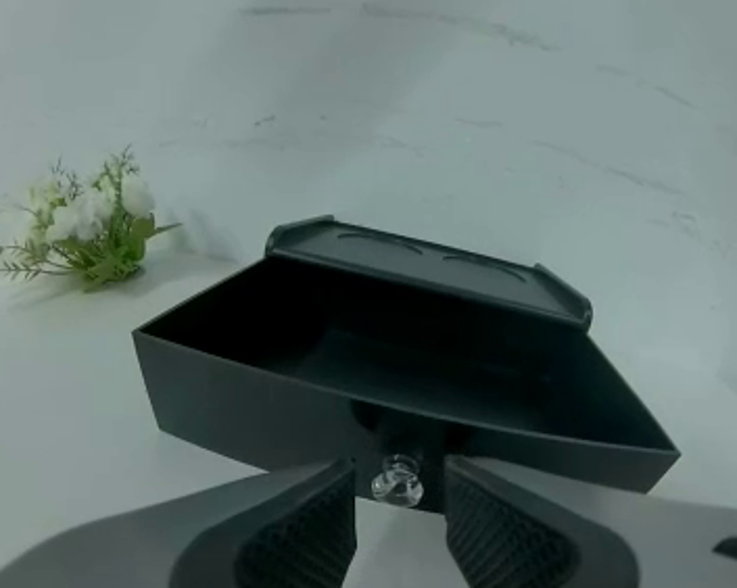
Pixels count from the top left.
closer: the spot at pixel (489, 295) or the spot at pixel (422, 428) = spot at pixel (422, 428)
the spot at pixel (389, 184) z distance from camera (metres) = 0.31
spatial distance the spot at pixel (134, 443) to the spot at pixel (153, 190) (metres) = 0.35
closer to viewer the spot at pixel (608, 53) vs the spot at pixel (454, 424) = spot at pixel (454, 424)
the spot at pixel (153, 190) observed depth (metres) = 0.37
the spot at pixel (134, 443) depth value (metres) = 0.14
